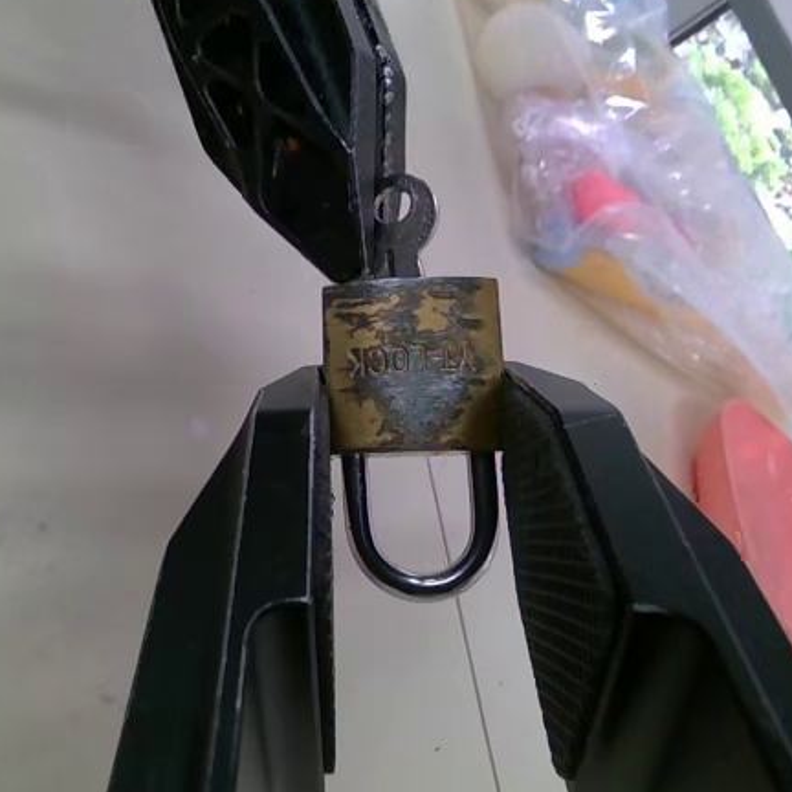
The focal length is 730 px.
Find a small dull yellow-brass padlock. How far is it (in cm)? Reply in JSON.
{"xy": [413, 345], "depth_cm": 9.8}
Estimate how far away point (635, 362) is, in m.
0.426
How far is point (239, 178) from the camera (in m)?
0.118
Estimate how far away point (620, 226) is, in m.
0.379
